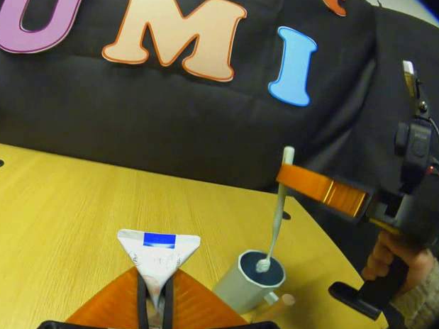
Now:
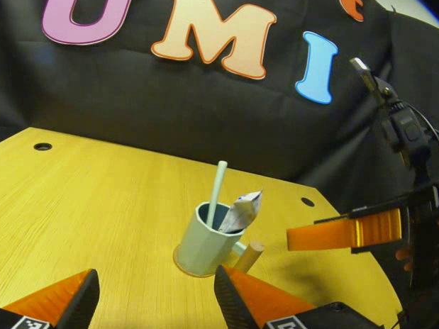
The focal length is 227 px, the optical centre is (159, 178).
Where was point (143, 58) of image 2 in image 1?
[95, 64]
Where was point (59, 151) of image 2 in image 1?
[10, 168]
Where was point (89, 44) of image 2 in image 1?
[38, 51]
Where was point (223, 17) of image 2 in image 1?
[185, 13]
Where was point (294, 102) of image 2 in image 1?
[266, 105]
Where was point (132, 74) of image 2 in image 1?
[83, 82]
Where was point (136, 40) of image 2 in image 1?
[87, 44]
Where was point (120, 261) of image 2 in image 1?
[54, 295]
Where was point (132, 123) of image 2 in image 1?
[87, 134]
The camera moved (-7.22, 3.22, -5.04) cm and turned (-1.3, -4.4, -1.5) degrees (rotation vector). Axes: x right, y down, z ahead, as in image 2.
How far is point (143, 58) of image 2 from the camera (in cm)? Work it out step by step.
Same point in image 1: (95, 64)
Lens distortion: too large to triangulate
Depth by eye ≈ 55.3 cm
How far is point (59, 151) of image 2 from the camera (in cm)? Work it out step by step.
Same point in image 1: (10, 168)
Lens distortion: too large to triangulate
Depth by eye ≈ 57.7 cm
